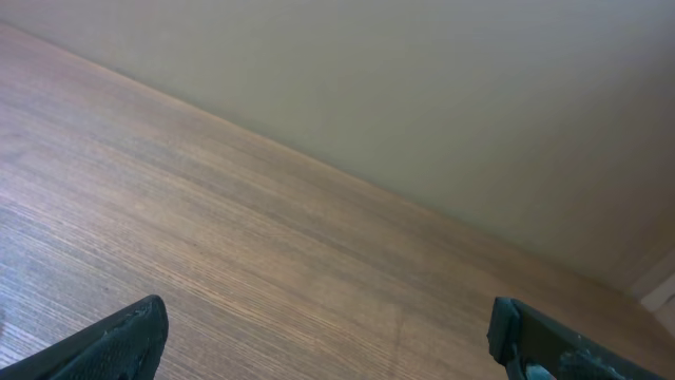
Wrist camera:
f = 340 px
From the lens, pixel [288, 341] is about 29.1 centimetres away.
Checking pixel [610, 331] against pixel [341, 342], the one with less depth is pixel [341, 342].
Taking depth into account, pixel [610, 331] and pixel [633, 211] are 21.6 centimetres apart.
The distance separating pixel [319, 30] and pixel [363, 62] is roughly 9.0 centimetres.
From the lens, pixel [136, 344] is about 8.0 centimetres away.
